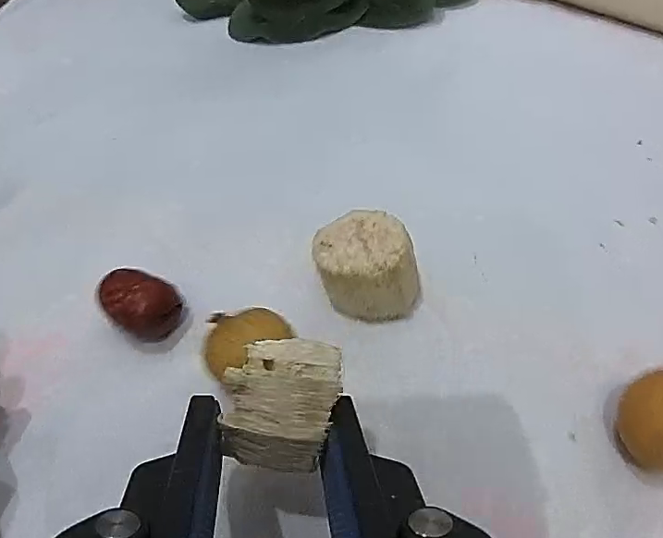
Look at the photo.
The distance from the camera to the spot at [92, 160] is 24 cm.
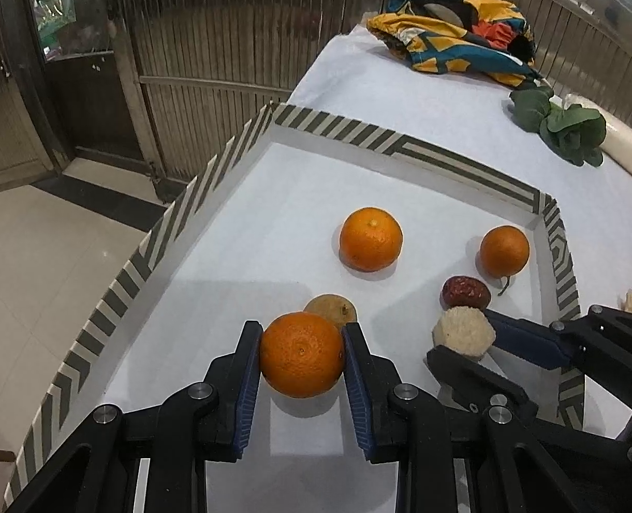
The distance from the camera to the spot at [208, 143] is 94 cm.
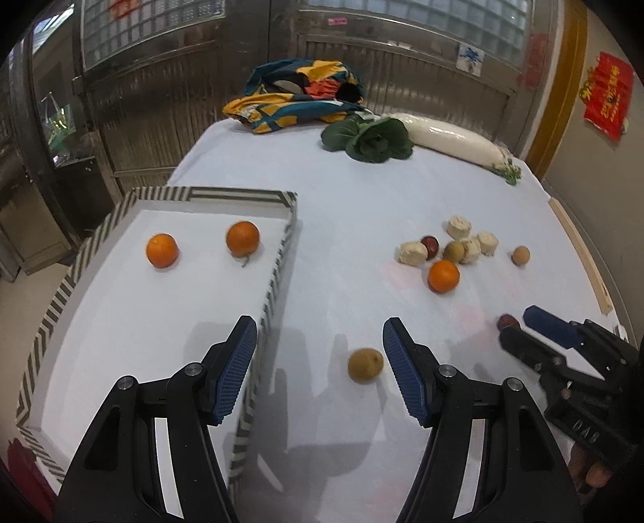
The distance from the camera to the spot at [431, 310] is 21 cm.
